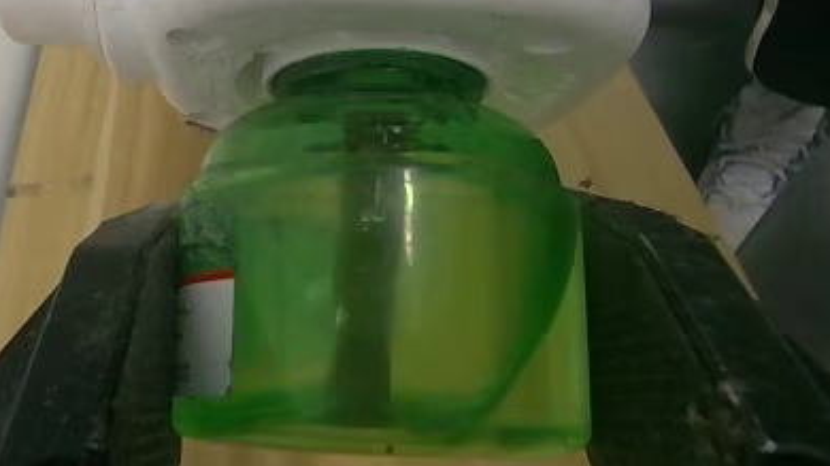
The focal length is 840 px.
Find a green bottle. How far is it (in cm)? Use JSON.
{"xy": [379, 233], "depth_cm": 7.2}
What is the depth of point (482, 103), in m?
0.087
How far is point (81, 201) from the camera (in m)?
0.377
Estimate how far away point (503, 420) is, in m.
0.071
